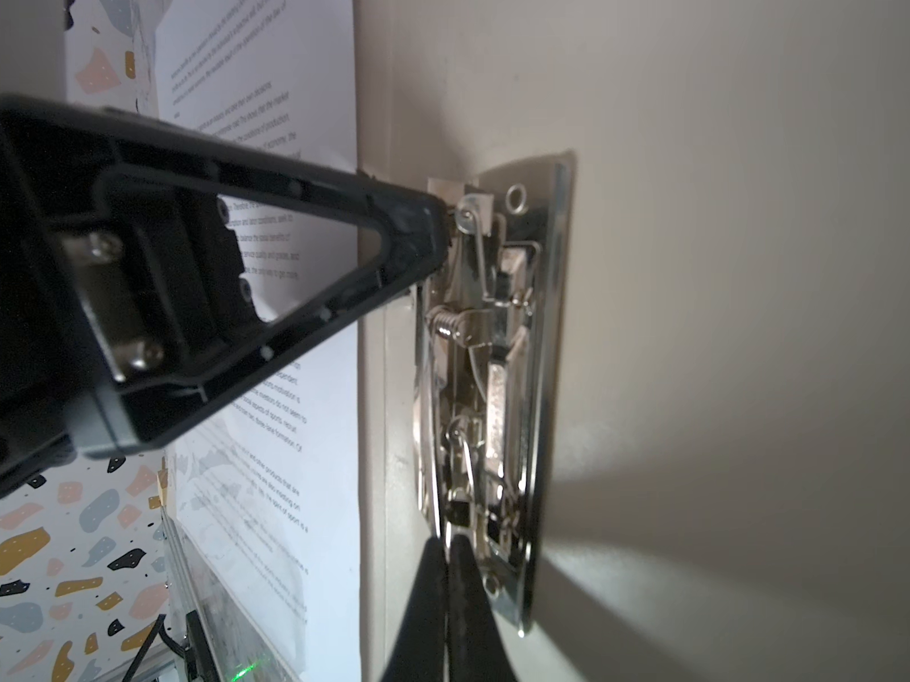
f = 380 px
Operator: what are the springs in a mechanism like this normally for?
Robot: pushing parts back or keeping tension
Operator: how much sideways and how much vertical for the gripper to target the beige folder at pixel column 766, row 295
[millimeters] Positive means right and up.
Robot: 44, 69
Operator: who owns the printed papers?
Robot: can't tell from the photo
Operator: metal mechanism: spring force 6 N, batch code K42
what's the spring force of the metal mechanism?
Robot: 6 N
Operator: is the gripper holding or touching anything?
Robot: tip is at the shiny metal mechanism, contact unclear
